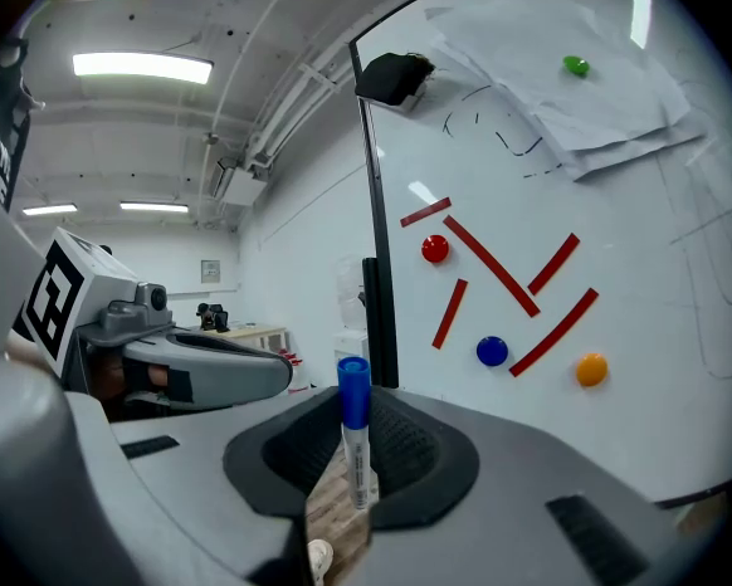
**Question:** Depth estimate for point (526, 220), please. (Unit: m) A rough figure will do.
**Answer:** Somewhere near 0.14 metres.

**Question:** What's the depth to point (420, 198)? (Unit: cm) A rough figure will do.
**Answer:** It's roughly 21 centimetres from the lens.

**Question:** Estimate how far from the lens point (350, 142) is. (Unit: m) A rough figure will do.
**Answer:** About 1.49 metres.

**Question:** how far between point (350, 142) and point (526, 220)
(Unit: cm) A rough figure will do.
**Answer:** Around 192 centimetres, point to point.

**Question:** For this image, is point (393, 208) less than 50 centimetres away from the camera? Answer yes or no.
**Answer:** Yes.

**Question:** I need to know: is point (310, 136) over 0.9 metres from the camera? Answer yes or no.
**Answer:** Yes.

